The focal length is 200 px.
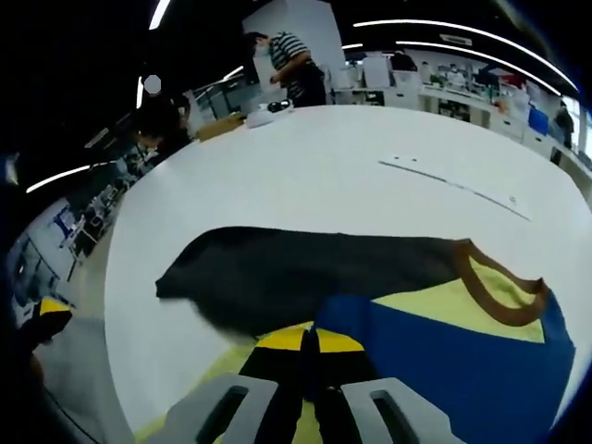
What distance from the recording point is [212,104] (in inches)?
150.34

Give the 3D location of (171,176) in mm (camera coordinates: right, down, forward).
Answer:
(-548, -258, 635)

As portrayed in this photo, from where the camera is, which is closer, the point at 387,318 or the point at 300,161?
the point at 387,318

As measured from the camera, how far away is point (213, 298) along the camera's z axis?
173 mm

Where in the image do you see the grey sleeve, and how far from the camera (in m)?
(305, 268), 0.186 m

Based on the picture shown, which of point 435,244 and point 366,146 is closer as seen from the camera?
point 435,244

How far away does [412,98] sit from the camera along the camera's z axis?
1.42 meters

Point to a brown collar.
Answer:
(495, 296)

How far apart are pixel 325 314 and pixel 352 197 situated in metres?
0.17

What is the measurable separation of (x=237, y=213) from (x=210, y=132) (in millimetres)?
1063

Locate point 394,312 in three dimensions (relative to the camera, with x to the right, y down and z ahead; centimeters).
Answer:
(6.8, 5.6, 13.3)

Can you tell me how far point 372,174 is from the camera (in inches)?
11.38

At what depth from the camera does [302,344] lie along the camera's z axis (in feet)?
0.30

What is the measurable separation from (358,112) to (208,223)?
701 mm

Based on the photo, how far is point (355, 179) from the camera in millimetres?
285

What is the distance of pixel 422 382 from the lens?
89mm

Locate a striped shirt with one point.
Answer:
(290, 46)

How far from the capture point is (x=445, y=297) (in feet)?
0.42

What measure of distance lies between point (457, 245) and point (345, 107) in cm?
87.2

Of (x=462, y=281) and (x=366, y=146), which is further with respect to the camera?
(x=366, y=146)
